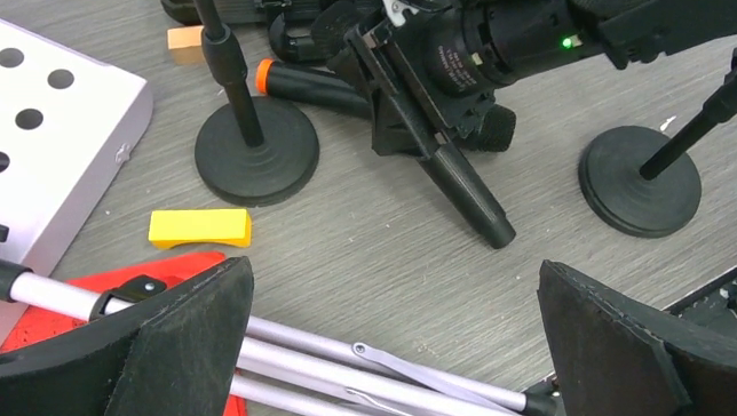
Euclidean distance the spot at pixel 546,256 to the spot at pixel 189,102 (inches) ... 14.3
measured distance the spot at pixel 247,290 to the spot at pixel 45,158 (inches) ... 13.4
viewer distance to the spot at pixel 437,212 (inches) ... 17.4
